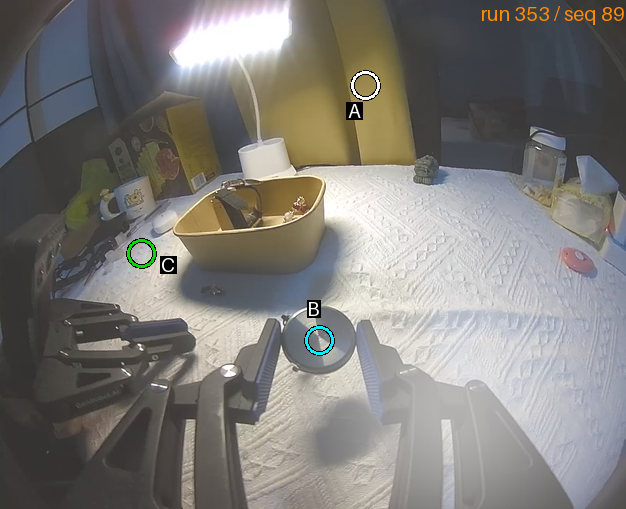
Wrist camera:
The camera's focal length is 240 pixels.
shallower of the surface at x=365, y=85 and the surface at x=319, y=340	The surface at x=319, y=340
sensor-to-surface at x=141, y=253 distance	320 millimetres
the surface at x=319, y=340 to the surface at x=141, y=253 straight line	362 millimetres
